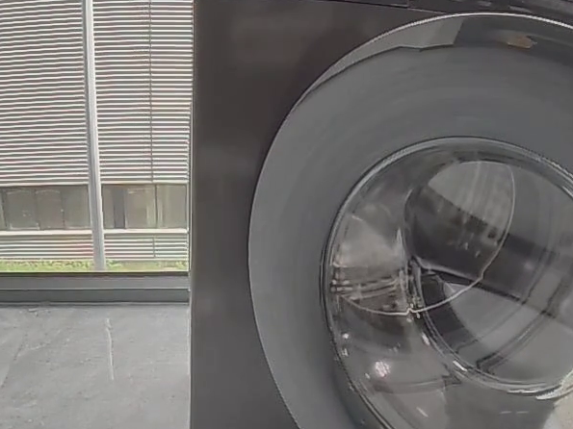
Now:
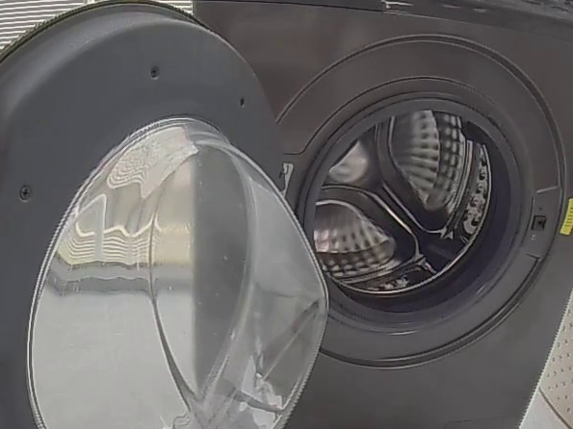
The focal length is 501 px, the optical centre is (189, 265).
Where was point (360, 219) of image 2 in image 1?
[373, 233]
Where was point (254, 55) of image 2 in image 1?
[263, 56]
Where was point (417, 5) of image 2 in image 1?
[443, 2]
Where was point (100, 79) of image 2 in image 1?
moved
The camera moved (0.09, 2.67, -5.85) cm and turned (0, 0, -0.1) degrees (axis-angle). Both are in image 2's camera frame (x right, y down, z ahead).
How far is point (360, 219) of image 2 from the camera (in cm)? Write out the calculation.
In image 1: (373, 233)
Lens distortion: too large to triangulate
Depth ≈ 69.3 cm
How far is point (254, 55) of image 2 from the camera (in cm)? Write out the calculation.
In image 1: (263, 56)
Lens distortion: too large to triangulate
Depth ≈ 53.1 cm
